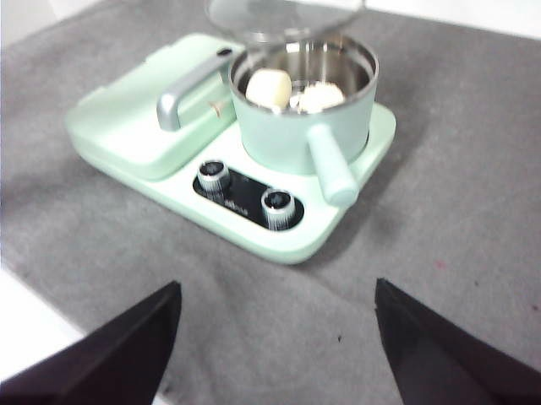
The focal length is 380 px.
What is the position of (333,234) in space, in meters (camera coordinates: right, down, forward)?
(0.064, 0.037, 0.431)

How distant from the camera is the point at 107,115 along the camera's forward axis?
0.463 meters

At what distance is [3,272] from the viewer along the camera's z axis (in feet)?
1.420

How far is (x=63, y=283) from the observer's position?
1.365 ft

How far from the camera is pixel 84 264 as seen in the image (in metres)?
0.430

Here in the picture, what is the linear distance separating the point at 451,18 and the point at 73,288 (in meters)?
0.776

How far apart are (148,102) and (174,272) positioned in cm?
21.3

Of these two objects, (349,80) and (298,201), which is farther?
(349,80)

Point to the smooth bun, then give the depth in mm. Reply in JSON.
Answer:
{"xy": [269, 88], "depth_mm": 417}

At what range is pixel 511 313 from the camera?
0.357 metres

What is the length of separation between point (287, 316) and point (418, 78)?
455 millimetres

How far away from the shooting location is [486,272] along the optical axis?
0.386 m

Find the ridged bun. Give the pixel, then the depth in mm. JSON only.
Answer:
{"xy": [319, 96], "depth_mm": 406}

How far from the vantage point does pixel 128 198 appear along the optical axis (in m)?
0.491

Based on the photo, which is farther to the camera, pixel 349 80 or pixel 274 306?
pixel 349 80

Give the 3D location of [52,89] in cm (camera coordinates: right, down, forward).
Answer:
(-39.9, -19.9, 68.1)

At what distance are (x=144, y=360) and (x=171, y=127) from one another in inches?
14.28

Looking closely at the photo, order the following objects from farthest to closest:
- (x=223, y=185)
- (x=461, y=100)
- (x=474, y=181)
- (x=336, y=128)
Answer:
(x=461, y=100), (x=474, y=181), (x=223, y=185), (x=336, y=128)

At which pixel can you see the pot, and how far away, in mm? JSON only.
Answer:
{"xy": [305, 117], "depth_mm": 356}

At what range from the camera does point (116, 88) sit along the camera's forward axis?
0.502 m
